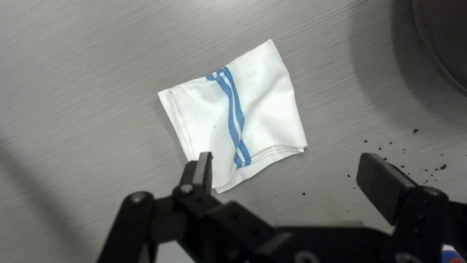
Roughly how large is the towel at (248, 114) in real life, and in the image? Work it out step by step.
Physical size ≈ 16.5 cm
Edge pixels: (182, 146), (294, 93)
Apparent size = √((294 − 182)² + (146 − 93)²) = 124 px
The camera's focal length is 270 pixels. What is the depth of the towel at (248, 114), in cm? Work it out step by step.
Depth = focal length × physical size ÷ apparent size = 270 × 16.5 ÷ 124 = 35.9 cm
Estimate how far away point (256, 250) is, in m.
0.077
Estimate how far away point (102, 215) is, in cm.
43.1
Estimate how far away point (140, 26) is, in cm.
33.7
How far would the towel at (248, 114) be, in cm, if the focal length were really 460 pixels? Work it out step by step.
Depth = focal length × physical size ÷ apparent size = 460 × 16.5 ÷ 124 = 61.2 cm
